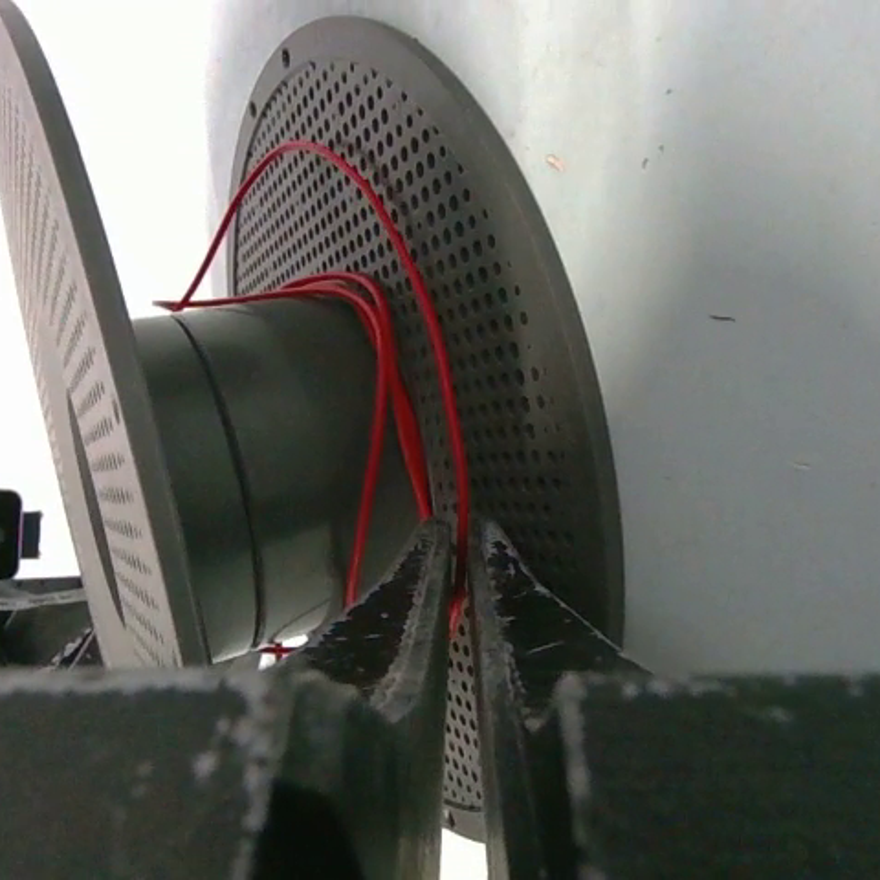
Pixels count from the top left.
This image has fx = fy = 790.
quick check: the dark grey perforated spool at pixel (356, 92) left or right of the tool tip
Left
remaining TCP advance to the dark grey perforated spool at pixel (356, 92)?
Roughly 8.4 cm
